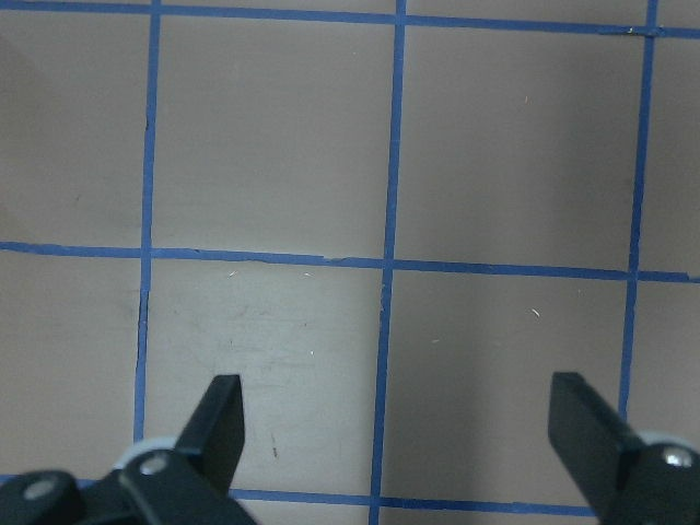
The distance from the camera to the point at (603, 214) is 0.500 metres.
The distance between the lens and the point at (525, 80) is 0.497 metres.
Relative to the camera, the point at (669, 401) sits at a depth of 0.505 metres.
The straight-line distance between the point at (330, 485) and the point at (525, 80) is 0.443 metres.
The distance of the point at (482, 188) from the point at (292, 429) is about 0.303 metres.
